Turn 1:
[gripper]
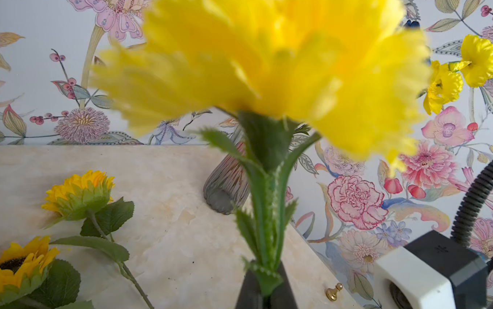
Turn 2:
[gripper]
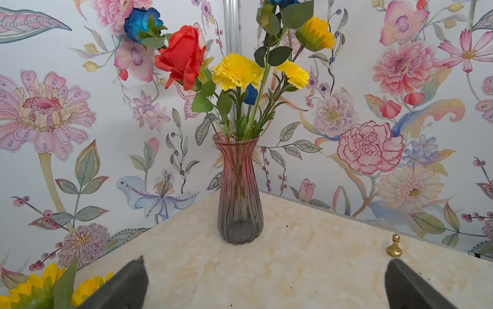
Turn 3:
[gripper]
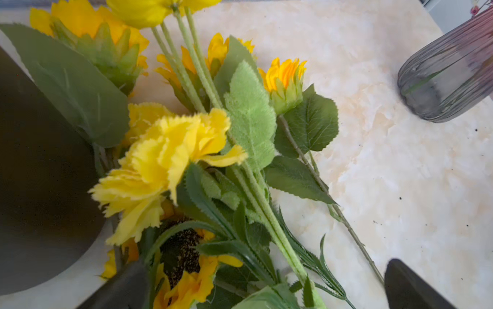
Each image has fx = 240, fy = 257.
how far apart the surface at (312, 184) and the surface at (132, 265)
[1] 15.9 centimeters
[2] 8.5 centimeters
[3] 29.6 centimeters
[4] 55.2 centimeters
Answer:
1
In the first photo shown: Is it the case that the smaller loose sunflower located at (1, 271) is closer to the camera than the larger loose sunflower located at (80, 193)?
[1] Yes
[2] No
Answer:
1
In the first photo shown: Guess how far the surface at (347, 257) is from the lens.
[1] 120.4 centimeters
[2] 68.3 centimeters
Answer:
2
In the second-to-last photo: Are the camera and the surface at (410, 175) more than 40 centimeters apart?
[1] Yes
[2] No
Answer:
1
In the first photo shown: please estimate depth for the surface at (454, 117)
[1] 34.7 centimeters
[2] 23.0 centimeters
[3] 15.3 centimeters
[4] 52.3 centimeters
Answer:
4
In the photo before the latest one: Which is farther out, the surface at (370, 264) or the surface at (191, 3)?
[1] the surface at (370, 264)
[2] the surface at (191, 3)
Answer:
2
